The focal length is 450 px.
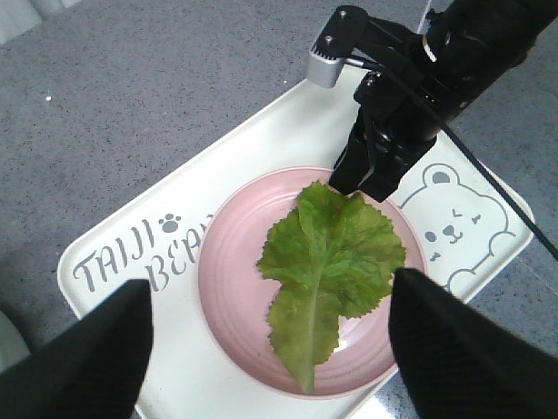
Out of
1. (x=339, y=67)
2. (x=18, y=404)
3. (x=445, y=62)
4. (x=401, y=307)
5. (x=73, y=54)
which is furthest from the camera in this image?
(x=73, y=54)

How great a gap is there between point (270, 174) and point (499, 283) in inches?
9.03

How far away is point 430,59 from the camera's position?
27.8cm

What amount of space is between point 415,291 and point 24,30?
1.903ft

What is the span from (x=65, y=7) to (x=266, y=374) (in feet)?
1.589

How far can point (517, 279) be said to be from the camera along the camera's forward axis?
0.415m

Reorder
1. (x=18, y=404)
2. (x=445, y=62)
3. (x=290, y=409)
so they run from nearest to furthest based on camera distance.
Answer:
(x=18, y=404) < (x=445, y=62) < (x=290, y=409)

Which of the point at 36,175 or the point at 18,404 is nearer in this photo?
the point at 18,404

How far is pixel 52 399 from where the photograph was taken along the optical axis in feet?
0.219

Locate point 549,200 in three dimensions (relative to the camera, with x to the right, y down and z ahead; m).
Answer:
(0.261, -0.009, 0.442)

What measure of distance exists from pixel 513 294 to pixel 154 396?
12.69 inches

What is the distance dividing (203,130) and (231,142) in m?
0.036

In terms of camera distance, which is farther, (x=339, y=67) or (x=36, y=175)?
(x=36, y=175)

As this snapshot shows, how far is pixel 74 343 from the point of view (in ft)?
0.271

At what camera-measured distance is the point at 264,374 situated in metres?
0.375

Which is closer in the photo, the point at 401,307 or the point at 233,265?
the point at 401,307

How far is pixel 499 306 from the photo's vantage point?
0.407 meters

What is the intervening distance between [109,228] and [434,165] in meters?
0.325

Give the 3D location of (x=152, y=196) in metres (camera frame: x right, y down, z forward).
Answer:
(-0.125, -0.012, 0.439)

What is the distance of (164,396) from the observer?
38.0 cm

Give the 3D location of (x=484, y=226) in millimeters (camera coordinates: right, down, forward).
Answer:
(193, 16, 429)

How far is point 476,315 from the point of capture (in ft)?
0.308

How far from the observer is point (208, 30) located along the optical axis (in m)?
0.524
